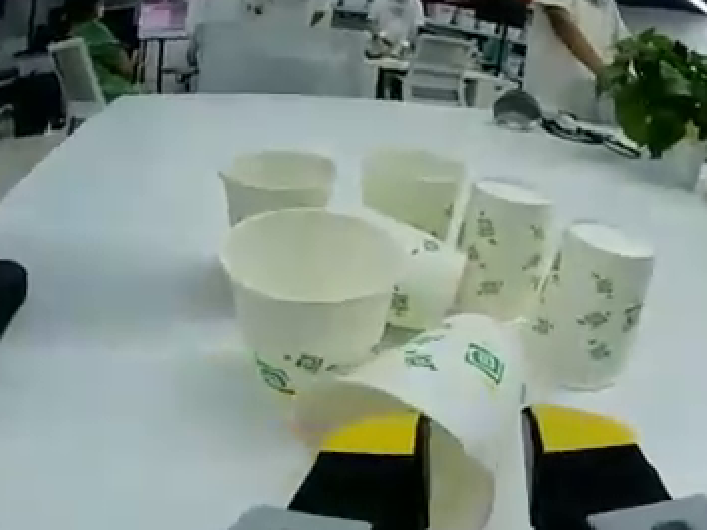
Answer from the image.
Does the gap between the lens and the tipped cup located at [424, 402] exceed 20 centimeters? no
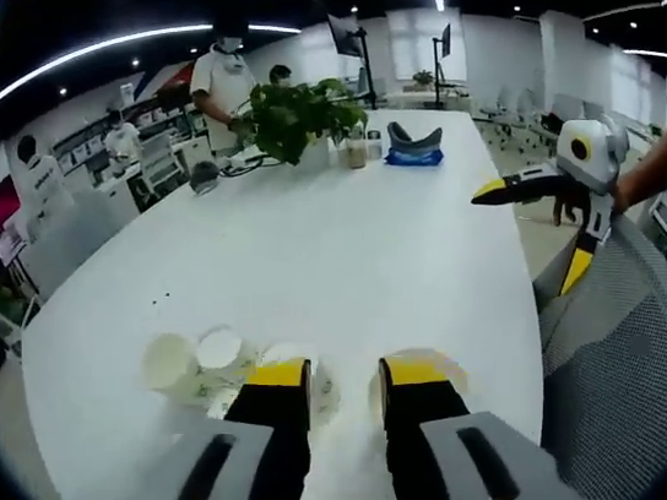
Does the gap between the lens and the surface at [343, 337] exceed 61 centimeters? no
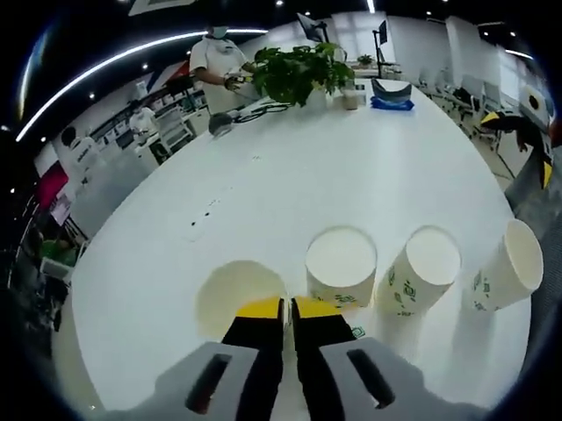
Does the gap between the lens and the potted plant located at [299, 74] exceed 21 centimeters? yes
